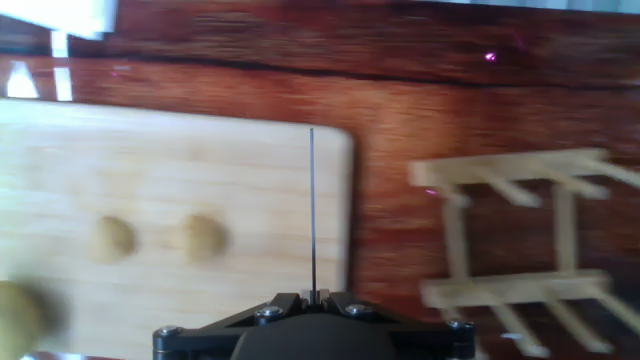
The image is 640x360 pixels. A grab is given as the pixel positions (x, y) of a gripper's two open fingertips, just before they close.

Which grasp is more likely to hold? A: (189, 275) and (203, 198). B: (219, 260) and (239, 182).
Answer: A

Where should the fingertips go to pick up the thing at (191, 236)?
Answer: [[171, 244], [229, 232]]

